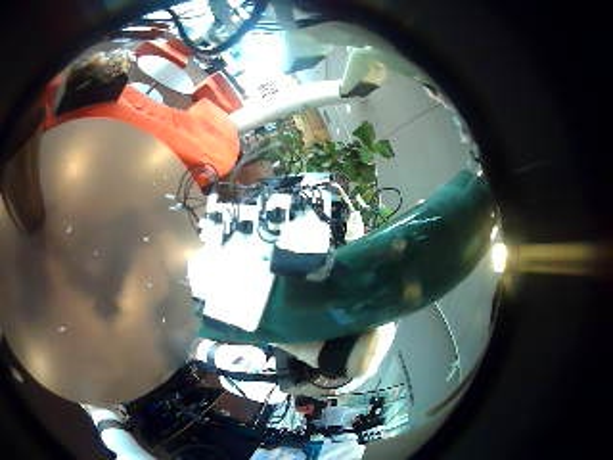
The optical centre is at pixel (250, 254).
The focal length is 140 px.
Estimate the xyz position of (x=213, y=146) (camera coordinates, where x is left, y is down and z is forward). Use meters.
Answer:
(0.398, -1.232, 1.353)

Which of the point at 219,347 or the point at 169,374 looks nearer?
the point at 169,374

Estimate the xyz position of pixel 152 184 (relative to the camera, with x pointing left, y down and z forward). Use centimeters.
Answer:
(33.5, -24.5, 40.8)

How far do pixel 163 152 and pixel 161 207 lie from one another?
259 millimetres

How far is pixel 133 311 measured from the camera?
1.008ft

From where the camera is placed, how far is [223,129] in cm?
162.1

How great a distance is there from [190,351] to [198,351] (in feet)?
0.137

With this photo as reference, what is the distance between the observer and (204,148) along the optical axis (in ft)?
3.952

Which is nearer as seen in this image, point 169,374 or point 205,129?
point 169,374

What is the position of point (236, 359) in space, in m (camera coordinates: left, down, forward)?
(0.040, 0.343, 0.406)

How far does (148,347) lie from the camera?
1.031ft

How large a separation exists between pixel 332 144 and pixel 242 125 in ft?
5.886

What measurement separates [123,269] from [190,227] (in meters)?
0.303

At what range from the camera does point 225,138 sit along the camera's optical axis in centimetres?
162.1

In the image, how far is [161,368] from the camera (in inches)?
12.75

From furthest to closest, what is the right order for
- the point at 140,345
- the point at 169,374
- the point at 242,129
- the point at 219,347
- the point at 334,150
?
the point at 242,129
the point at 334,150
the point at 219,347
the point at 169,374
the point at 140,345

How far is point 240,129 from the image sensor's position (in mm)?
2243

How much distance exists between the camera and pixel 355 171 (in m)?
1.102

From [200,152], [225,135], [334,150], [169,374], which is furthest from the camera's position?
[225,135]

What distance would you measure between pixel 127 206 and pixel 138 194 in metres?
0.059

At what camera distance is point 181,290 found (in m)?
0.466

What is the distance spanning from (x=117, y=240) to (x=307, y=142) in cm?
535.2

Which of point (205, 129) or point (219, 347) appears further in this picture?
point (205, 129)
